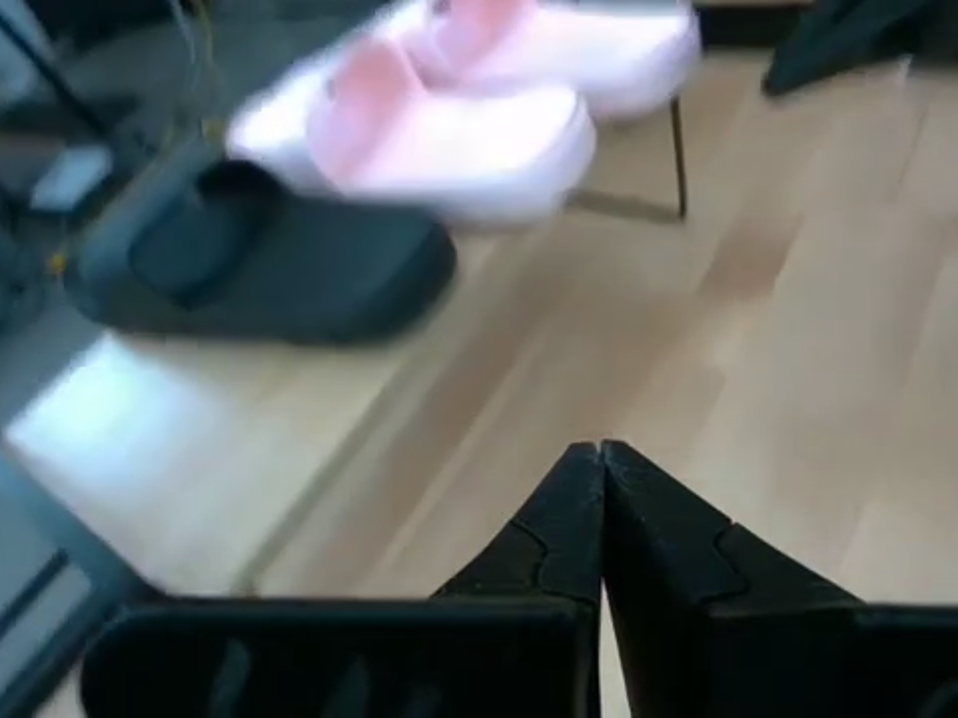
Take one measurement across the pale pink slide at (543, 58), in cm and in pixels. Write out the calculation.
True span ≈ 15.9 cm
Edge pixels: (411, 55), (696, 63)
Apparent span = √((696 - 411)² + (63 - 55)²) = 285 px
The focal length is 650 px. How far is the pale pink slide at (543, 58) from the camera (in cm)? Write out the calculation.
Distance from the camera = focal length · true span / apparent span = 650 · 15.9 / 285 = 36.3 cm
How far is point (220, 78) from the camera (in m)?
3.06
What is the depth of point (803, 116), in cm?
55.5
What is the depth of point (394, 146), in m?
0.36
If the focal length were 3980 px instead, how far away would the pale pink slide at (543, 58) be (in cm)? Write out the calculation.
Distance from the camera = focal length · true span / apparent span = 3980 · 15.9 / 285 = 222.0 cm
